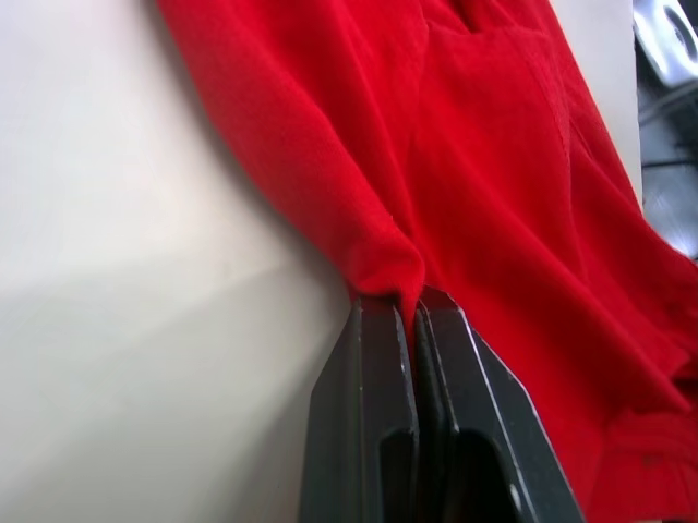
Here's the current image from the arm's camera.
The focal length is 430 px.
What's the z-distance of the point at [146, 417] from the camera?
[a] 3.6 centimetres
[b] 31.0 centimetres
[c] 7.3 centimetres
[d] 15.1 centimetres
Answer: c
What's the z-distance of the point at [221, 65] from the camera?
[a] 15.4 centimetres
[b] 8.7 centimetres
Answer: b
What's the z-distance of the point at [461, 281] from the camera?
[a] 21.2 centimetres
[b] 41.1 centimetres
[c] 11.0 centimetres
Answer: c
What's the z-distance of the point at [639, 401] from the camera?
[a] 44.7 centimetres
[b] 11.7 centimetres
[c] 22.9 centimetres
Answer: b
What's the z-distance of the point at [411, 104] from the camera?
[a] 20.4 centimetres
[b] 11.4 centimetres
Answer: b
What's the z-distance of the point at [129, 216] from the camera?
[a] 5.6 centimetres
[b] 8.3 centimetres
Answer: b
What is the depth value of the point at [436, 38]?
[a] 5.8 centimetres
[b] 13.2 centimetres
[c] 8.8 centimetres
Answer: b
